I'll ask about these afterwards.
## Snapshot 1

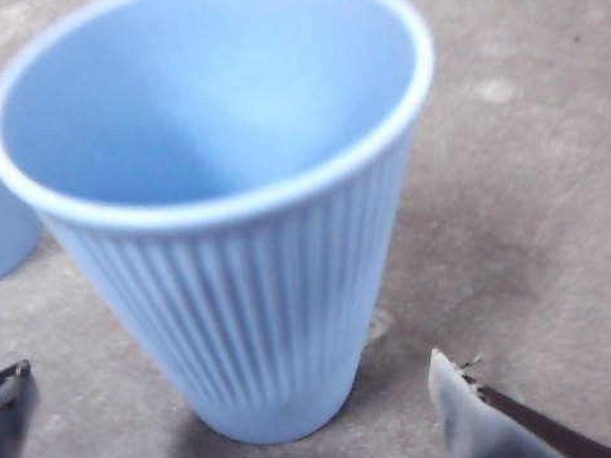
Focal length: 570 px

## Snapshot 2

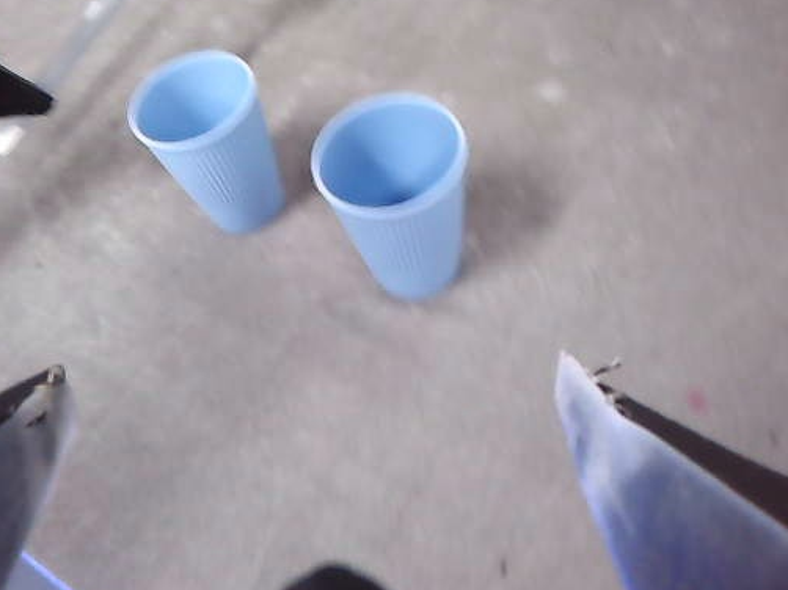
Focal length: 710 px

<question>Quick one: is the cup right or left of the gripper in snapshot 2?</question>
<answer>Left.</answer>
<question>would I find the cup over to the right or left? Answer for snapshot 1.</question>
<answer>Left.</answer>
